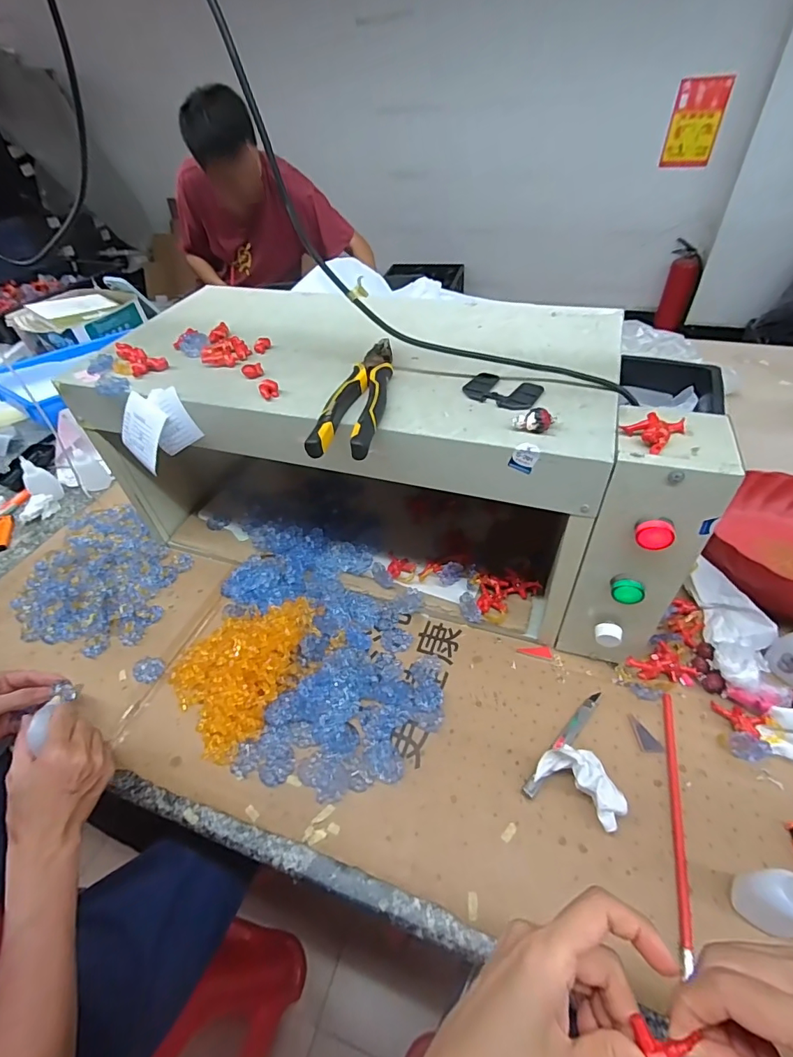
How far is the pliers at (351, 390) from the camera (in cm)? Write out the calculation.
Opposite edges: (385, 338), (316, 459)
Actual size across the line of sight: about 12.7 cm
Apparent size = sqrt((385 - 316)^2 + (459 - 338)^2) = 139 px
Focal length: about 470 px
Depth = focal length * actual size / apparent size = 470 * 12.7 / 139 = 42.9 cm
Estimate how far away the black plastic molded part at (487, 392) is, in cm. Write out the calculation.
Opposite edges: (465, 384), (538, 400)
Actual size across the line of sight: about 6.9 cm
Apparent size = sqrt((538 - 465)^2 + (400 - 384)^2) = 75 px
Depth = focal length * actual size / apparent size = 470 * 6.9 / 75 = 43.2 cm
